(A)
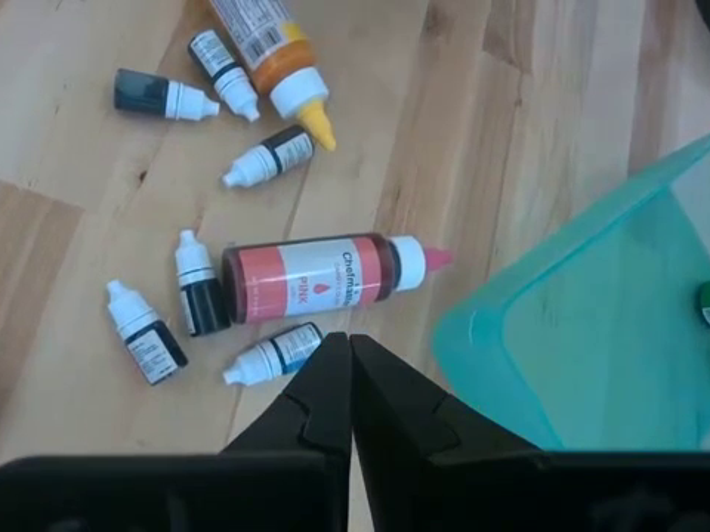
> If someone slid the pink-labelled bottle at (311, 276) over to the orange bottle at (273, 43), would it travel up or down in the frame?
Up.
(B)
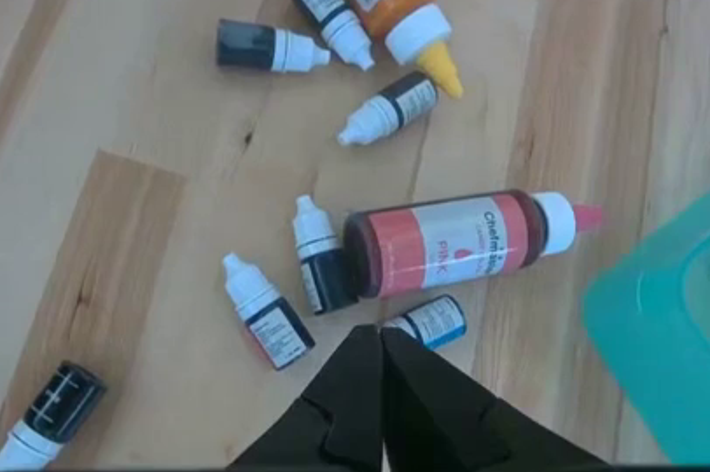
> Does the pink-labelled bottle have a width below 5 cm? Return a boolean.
True
